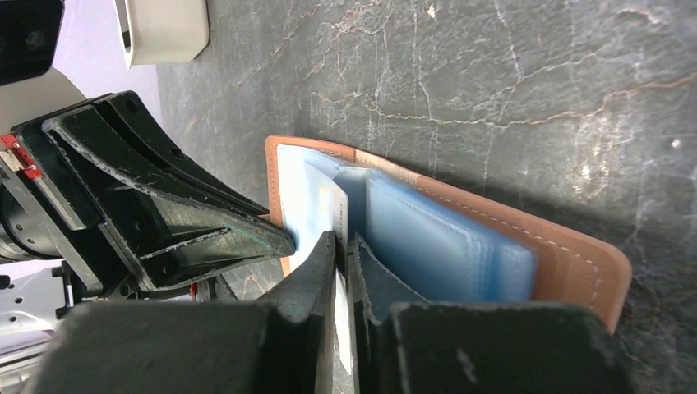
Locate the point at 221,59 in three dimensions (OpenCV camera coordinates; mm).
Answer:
(-102, -113, 287)

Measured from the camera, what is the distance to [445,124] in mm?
107

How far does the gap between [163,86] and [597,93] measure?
610 millimetres

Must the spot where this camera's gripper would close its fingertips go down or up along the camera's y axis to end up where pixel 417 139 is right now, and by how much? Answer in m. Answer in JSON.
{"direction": "up", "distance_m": 0.036}

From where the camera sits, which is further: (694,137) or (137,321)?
(694,137)

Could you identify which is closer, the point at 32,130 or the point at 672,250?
the point at 672,250

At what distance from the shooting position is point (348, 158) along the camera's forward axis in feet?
0.49

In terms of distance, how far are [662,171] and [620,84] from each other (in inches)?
0.73

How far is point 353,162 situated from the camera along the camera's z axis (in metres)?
0.15

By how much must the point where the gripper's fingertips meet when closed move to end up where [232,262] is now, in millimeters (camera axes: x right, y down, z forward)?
(-61, 19, 46)

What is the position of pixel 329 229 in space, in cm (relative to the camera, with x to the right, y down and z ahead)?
(-0.7, 1.2, 14.0)

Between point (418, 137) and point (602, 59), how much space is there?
54mm

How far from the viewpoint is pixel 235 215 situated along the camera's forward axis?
0.590ft

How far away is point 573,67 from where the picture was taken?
0.251 ft

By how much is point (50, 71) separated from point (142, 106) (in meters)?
0.04

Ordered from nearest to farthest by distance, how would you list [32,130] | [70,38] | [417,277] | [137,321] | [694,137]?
1. [137,321]
2. [694,137]
3. [417,277]
4. [32,130]
5. [70,38]

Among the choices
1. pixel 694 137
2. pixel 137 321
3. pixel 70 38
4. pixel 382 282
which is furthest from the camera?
pixel 70 38

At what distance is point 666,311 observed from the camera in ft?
0.23

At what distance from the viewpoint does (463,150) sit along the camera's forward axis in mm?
103

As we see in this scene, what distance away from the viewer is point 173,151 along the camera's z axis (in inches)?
7.54

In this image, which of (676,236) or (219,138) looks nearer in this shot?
(676,236)

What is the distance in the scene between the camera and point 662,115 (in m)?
0.07

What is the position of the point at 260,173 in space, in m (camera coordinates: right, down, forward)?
(-0.059, -0.017, 0.246)

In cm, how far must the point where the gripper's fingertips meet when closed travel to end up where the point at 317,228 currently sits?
1.2

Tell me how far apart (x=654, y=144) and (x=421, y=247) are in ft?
0.19

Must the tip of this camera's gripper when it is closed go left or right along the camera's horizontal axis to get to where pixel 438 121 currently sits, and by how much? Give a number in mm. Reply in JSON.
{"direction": "right", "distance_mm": 30}
